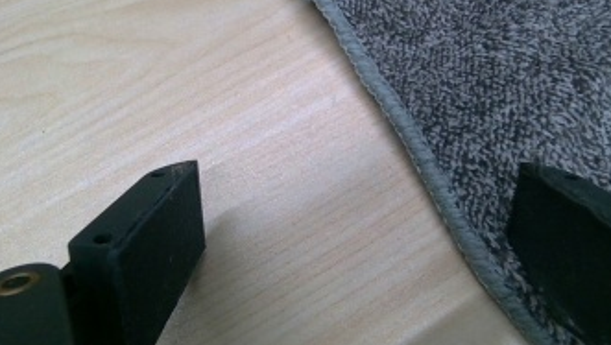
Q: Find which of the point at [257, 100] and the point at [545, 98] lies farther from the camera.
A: The point at [257, 100].
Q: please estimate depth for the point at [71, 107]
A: 12.7 cm.
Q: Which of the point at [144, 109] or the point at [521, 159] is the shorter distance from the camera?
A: The point at [521, 159].
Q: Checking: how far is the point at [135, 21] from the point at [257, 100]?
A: 5.6 cm.
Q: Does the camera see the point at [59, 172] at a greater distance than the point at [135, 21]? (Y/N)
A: N.
